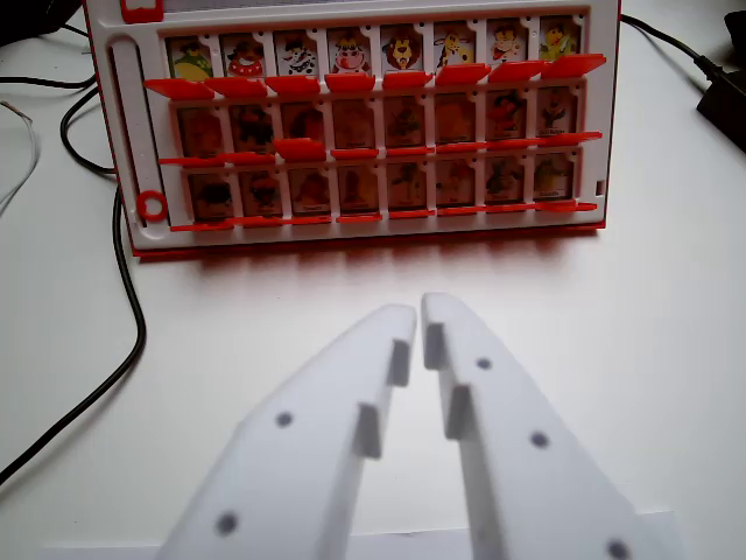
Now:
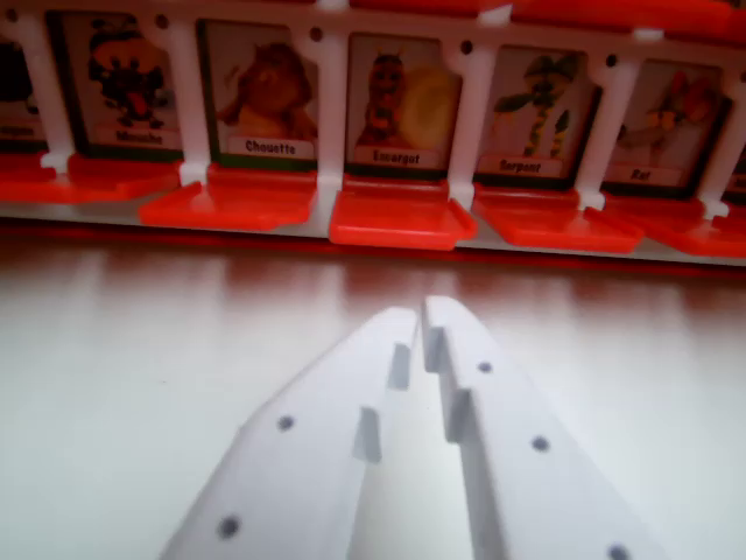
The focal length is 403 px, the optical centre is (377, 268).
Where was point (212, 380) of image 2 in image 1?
[298, 297]
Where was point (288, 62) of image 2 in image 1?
[317, 178]
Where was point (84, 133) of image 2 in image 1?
[246, 211]
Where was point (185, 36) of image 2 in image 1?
[284, 174]
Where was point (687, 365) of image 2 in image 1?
[492, 270]
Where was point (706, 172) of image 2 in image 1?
[476, 193]
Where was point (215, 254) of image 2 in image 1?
[293, 254]
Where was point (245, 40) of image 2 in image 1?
[303, 173]
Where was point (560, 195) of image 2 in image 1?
[422, 209]
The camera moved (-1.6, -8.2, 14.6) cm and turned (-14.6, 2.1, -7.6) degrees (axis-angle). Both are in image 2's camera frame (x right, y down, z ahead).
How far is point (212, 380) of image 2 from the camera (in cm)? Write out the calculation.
In image 1: (298, 297)
Lens distortion: small
With the camera's turn undone = (298, 297) rotated by (14.6, -2.1, 7.6) degrees = (285, 181)
Shift in y = 181 − 380 = -199 px
Pixels from centre = 181 − 268 = -87 px
Depth = (focal length × move down − pixels from centre × move ahead) / shift = (403 × (-8.2) − (-87) × 14.6) / (-199) = (-3304.6 − (-1270.2)) / (-199) = -2034.4 / (-199) = 10.2 cm
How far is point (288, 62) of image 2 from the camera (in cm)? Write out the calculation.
In image 1: (317, 178)
Lens distortion: small
With the camera's turn undone = (317, 178) rotated by (14.6, -2.1, 7.6) degrees = (316, 51)
Shift in x = 316 − 288 = 28 px
Pixels from centre = 316 − 377 = -61 px
Depth = (focal length × move right − pixels from centre × move ahead) / shift = (403 × (-1.6) − (-61) × 14.6) / 28 = (-644.8 − (-890.6)) / 28 = 245.8 / 28 = 8.8 cm
